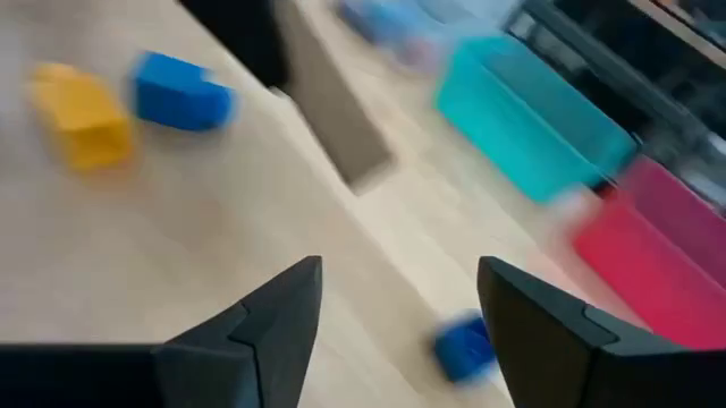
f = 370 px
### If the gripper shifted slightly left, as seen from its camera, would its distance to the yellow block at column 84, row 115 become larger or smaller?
smaller

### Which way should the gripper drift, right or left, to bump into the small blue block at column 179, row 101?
left

